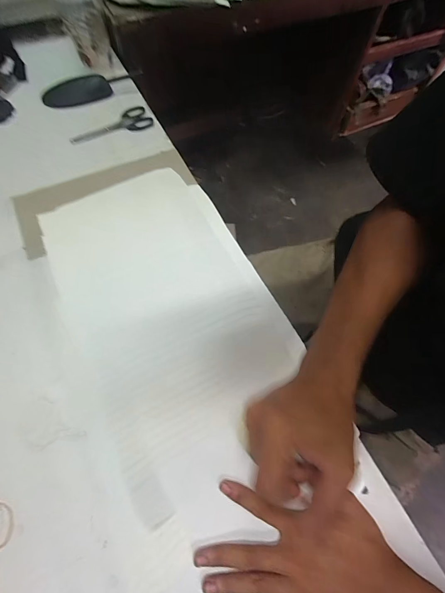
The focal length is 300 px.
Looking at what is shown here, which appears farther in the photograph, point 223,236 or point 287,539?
point 223,236

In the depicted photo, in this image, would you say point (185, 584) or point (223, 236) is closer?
point (185, 584)

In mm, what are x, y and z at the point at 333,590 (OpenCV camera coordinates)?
(97, 258, 259)

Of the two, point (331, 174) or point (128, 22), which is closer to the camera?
point (128, 22)

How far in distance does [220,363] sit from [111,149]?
17.10 inches

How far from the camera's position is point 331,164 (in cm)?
146.5

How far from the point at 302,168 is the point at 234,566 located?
5.021 feet

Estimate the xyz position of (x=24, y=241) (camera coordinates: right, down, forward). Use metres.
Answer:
(-0.299, -0.083, 0.445)

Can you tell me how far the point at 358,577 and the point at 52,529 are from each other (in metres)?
0.291

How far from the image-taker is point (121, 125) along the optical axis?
1.851 feet

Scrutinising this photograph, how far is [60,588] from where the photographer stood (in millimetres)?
282

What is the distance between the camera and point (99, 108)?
0.578 m

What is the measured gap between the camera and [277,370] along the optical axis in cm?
35.2

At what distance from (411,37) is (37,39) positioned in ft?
3.757

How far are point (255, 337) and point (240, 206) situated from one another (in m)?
1.105

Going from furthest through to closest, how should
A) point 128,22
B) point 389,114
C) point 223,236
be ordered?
point 389,114 → point 128,22 → point 223,236

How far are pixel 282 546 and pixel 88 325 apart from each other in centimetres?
31.1

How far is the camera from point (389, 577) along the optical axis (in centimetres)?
25.3

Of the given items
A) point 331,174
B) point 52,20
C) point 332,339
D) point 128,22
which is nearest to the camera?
point 332,339

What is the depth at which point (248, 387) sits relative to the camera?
34.5cm

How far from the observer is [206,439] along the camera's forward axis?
325mm

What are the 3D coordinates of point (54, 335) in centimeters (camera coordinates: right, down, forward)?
(-20.8, 4.9, 36.5)

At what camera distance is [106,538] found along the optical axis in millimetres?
293
